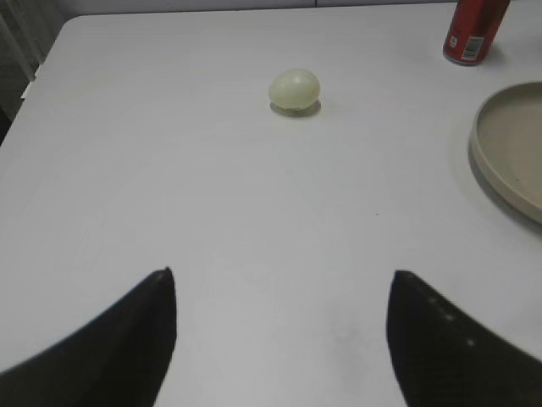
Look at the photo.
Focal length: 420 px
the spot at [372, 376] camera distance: 306 mm.
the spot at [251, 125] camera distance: 481 mm.
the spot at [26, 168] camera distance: 447 mm.
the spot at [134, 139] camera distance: 471 mm.
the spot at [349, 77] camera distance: 531 mm.
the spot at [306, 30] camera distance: 606 mm.
